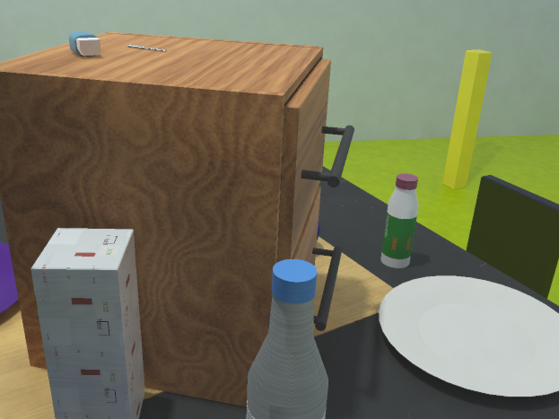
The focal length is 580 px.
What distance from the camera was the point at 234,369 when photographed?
1.866 feet

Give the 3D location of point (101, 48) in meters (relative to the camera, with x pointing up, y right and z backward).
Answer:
(0.171, -0.189, -0.610)

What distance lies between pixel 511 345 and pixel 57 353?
0.51 meters

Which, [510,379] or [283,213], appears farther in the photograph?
[510,379]

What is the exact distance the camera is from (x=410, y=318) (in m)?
0.73

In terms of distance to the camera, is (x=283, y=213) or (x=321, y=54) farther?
(x=321, y=54)

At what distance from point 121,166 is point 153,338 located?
0.598ft

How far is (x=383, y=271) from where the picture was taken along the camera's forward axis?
33.39 inches

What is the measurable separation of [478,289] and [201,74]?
19.48 inches

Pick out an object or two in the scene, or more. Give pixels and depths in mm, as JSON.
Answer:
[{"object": "box", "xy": [91, 332], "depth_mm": 478}, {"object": "bottle", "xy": [288, 363], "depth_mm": 398}, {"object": "plate", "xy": [483, 336], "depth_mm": 707}]

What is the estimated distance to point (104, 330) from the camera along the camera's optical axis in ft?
1.57

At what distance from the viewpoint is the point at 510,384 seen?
618 millimetres

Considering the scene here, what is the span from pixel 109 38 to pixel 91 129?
0.738 ft

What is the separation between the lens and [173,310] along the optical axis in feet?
1.82

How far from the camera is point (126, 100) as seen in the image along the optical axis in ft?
1.56

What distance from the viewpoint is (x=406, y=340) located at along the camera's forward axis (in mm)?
679

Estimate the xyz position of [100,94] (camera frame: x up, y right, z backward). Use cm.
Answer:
(9.5, -14.8, -47.7)
